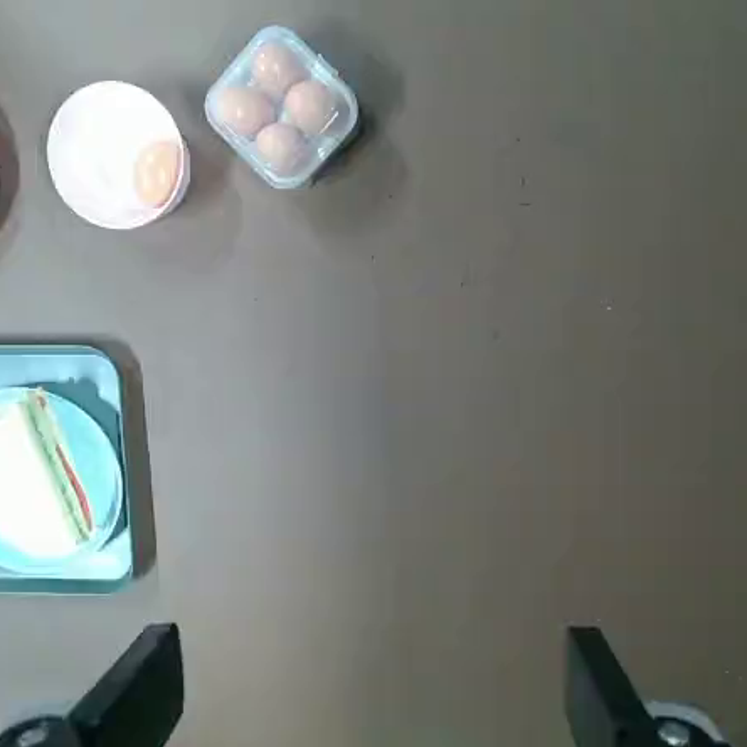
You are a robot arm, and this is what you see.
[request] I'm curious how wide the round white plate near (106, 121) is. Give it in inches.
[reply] 4.6
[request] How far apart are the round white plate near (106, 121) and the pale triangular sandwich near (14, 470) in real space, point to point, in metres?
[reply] 0.320
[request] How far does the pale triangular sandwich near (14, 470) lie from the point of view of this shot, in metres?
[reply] 0.585
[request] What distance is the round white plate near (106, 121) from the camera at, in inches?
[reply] 22.0
